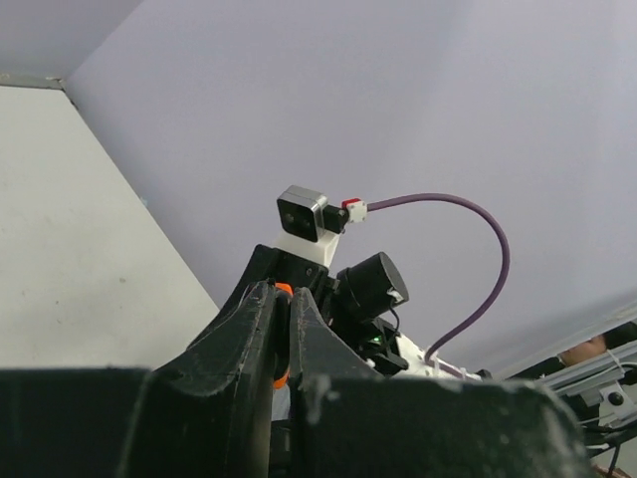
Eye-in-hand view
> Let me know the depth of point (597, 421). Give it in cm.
~79.2cm.
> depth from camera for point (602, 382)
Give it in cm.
~79.2cm.
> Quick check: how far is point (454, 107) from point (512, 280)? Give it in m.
~0.364m.
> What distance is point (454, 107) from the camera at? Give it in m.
~0.792m.
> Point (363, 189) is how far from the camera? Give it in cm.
~85.3cm.
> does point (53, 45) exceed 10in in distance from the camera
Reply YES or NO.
YES.
